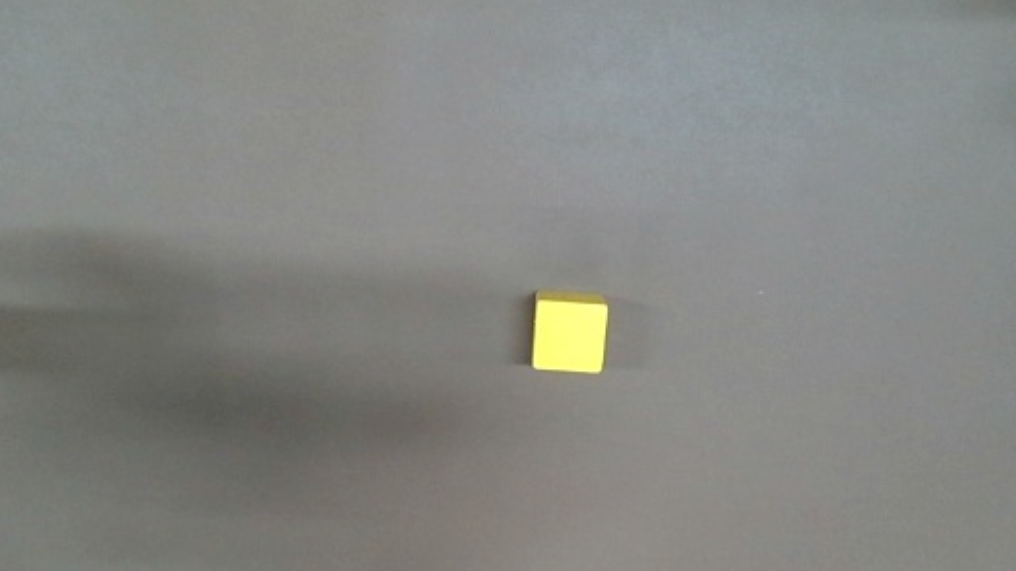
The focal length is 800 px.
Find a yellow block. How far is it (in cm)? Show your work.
Position in the image: (567, 317)
Edges: (567, 369), (572, 293)
Size in pixels = √((572 - 567)² + (369 - 293)²) = 76 px
Physical size ≈ 5.3 cm
Distance from the camera = focal length · physical size / size in pixels = 800 · 5.3 / 76 = 55.8 cm
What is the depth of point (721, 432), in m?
0.62
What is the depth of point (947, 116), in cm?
55.4
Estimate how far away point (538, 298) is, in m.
0.56
